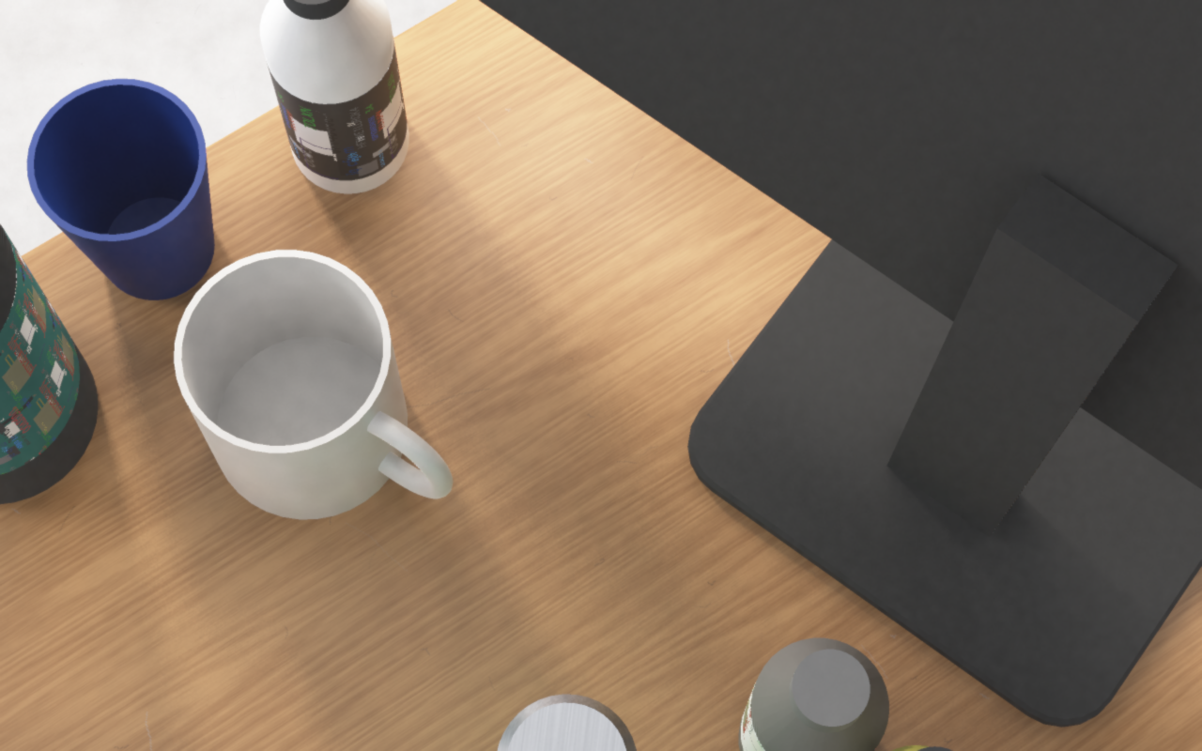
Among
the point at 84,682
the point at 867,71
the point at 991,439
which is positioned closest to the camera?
the point at 867,71

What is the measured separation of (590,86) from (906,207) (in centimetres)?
27.1

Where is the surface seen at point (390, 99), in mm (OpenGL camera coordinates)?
(-93, 122, -972)

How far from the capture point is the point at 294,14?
35.64 inches

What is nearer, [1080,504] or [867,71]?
[867,71]

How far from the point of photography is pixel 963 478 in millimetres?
932

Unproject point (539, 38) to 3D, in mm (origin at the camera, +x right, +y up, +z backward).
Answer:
(-26, 140, -913)

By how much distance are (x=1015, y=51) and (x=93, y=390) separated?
1.584ft

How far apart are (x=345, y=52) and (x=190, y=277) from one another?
147mm

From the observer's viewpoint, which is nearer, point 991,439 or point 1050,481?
point 991,439

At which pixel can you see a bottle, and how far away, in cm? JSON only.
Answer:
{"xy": [816, 700], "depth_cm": 83.9}

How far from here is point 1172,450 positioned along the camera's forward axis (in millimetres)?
844

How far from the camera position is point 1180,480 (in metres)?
0.98

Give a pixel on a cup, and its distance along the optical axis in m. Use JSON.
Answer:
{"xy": [128, 184], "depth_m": 1.010}

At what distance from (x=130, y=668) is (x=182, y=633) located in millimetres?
27

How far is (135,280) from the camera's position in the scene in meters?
0.98

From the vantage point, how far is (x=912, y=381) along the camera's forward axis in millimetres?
994

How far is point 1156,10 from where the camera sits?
2.027 feet

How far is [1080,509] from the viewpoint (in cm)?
97.5
